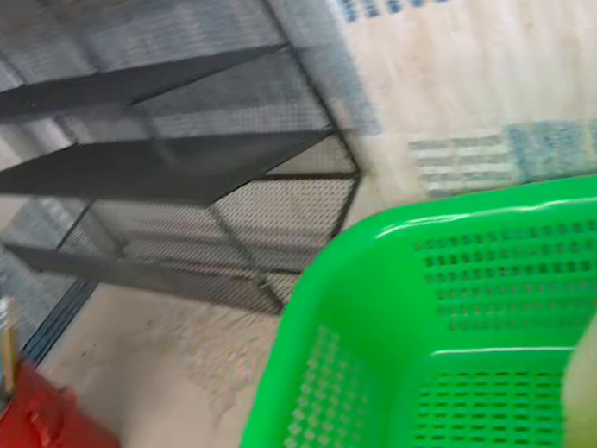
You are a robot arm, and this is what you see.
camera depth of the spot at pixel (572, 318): 0.344 m
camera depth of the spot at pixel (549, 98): 0.337 m
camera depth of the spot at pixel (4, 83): 0.573 m
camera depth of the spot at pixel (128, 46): 0.474 m
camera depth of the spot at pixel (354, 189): 0.419 m
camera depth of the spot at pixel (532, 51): 0.322 m
